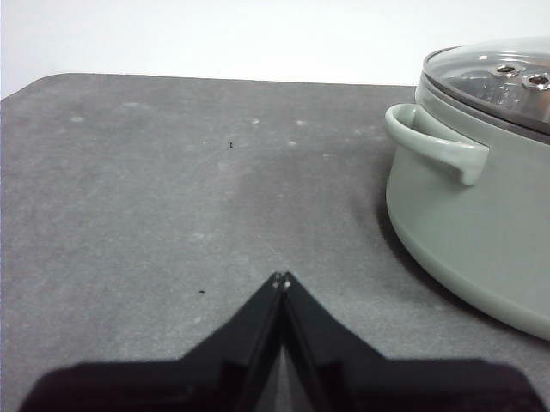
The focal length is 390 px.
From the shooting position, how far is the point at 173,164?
0.434 metres

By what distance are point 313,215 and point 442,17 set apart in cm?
52.5

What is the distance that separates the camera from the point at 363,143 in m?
0.505

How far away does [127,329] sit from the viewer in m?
0.250

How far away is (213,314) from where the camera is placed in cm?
26.3

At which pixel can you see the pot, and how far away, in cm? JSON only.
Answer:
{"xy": [473, 207], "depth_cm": 23.8}

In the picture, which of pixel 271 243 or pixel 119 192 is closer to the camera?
pixel 271 243

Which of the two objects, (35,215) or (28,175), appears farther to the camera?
(28,175)

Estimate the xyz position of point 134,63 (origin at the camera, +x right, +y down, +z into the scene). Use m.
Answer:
(-0.261, -0.254, 0.697)

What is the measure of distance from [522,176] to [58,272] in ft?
1.017

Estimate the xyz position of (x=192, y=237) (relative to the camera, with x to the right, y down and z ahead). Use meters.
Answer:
(-0.075, 0.026, 0.330)

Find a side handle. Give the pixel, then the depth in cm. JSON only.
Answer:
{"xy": [434, 142], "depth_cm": 22.5}

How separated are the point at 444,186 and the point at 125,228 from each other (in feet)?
0.831

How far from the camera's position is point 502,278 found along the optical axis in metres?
0.238

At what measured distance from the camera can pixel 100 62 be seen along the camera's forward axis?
0.692 meters

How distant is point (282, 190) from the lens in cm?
40.1

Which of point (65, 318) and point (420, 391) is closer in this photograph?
point (420, 391)

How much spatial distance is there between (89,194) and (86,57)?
429 mm

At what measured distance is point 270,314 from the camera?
0.326 ft
